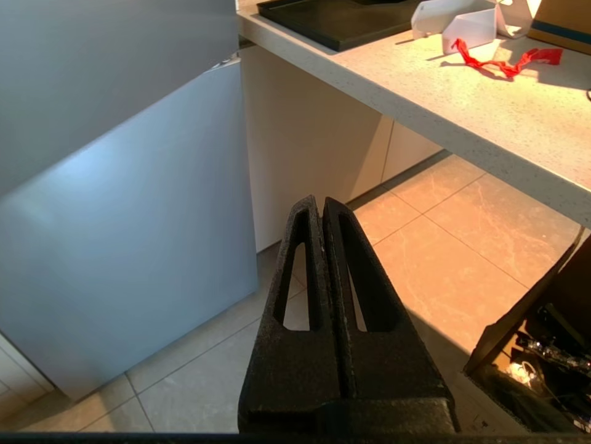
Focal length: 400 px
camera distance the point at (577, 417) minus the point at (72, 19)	49.3 cm
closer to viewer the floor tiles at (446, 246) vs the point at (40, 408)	The point at (40, 408)
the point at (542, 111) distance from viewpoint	51.7 cm
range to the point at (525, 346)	115.1 cm
